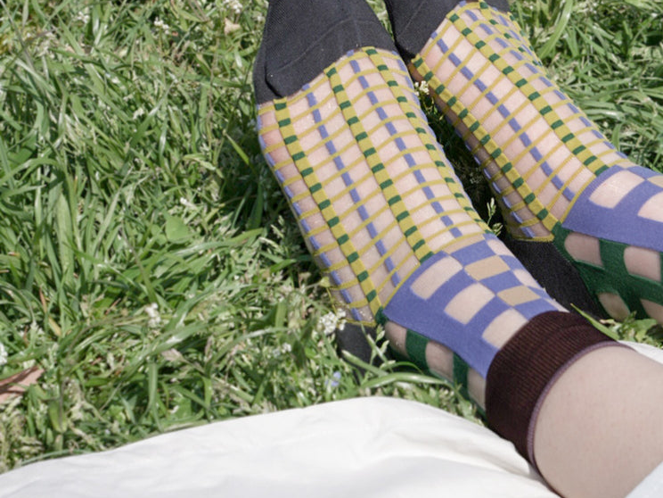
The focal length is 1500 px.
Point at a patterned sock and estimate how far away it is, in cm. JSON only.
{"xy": [396, 205], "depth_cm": 89.4}
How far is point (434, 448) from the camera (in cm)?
74.9
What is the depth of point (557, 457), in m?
0.741
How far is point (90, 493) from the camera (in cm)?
69.7
